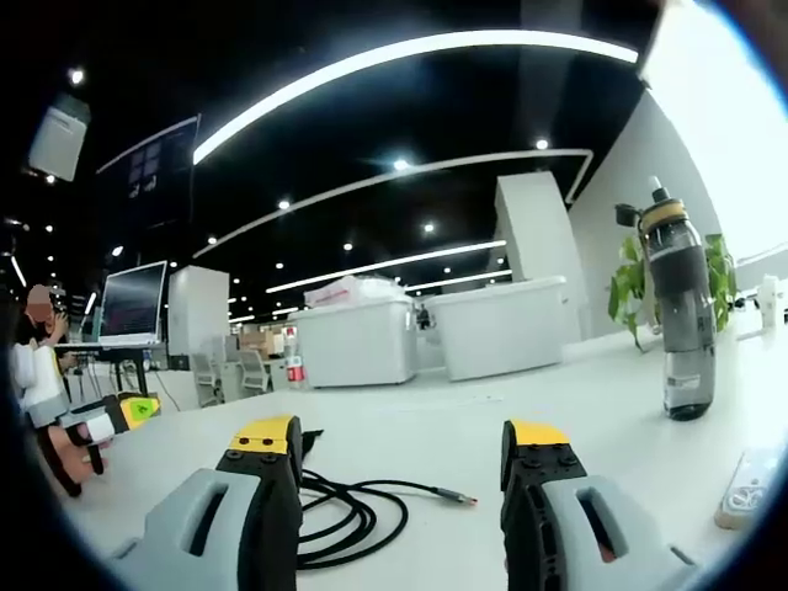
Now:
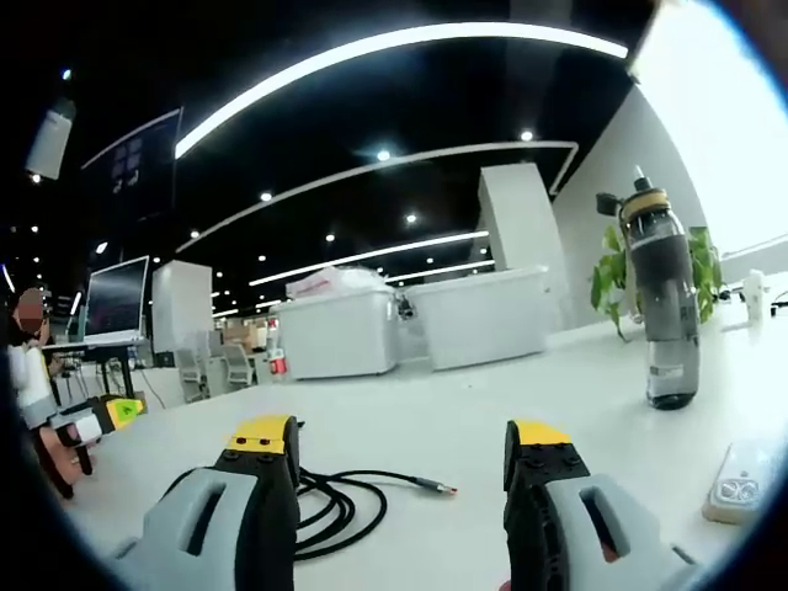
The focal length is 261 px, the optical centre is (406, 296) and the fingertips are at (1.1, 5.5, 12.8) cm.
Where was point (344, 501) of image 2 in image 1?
[365, 511]
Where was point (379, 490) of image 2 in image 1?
[401, 500]
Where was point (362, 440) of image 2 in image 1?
[382, 449]
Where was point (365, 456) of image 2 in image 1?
[386, 466]
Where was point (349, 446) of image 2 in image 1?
[368, 456]
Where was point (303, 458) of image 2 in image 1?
[317, 466]
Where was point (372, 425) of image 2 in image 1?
[391, 435]
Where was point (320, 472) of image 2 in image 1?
[340, 481]
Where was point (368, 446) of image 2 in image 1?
[388, 456]
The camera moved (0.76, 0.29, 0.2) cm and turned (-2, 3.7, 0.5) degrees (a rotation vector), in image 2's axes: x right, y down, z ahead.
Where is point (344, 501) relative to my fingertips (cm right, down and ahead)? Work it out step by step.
In image 1: (365, 511)
Lens distortion: too large to triangulate
Depth by eye ≈ 15.3 cm
Right of the camera ≈ -4.9 cm
Down from the camera ≈ 16.2 cm
From the fingertips = (right, down, depth) − fingertips = (-4.9, 16.2, 15.3) − (1.1, 5.5, 12.8) = (-6.0, 10.7, 2.5) cm
Would closing now pinch that exact spot? no
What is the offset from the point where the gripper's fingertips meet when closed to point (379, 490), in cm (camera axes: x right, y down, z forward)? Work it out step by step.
In image 1: (401, 500)
Lens distortion: too large to triangulate
Depth by eye ≈ 16.3 cm
Right of the camera ≈ -2.1 cm
Down from the camera ≈ 15.4 cm
From the fingertips = (right, down, depth) − fingertips = (-2.1, 15.4, 16.3) − (1.1, 5.5, 12.8) = (-3.2, 9.9, 3.5) cm
Would closing now pinch that exact spot? no
